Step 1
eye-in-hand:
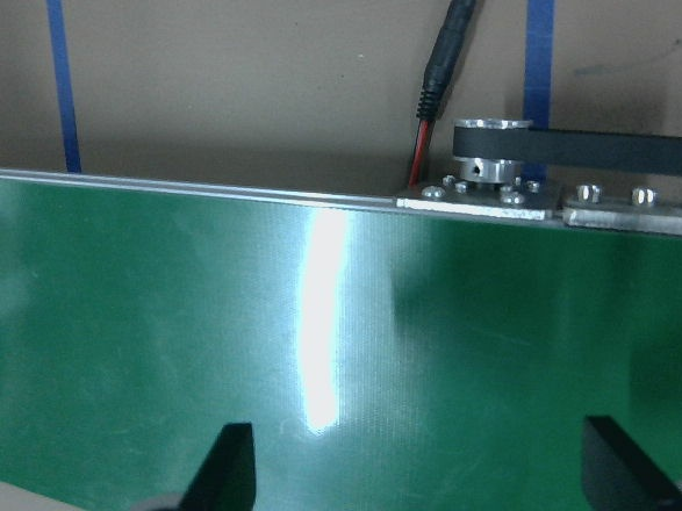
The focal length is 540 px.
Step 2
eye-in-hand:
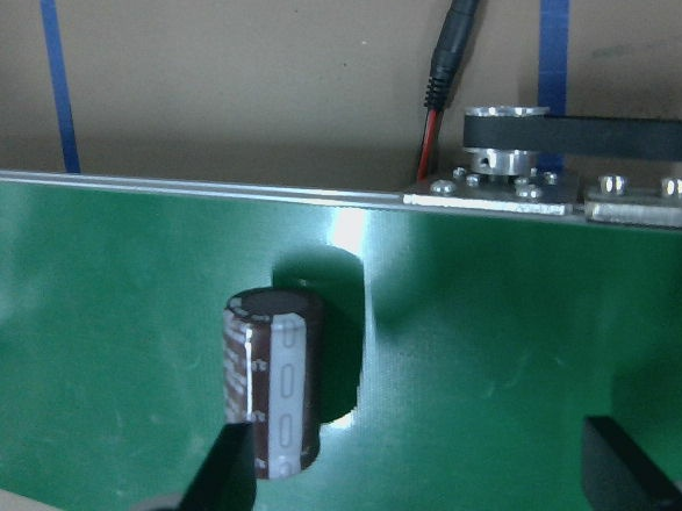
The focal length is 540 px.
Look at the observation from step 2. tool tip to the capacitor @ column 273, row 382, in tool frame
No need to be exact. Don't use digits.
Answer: left: four centimetres, then up: one centimetre, then forward: zero centimetres
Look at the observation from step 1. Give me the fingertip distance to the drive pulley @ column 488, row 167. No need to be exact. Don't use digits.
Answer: nine centimetres
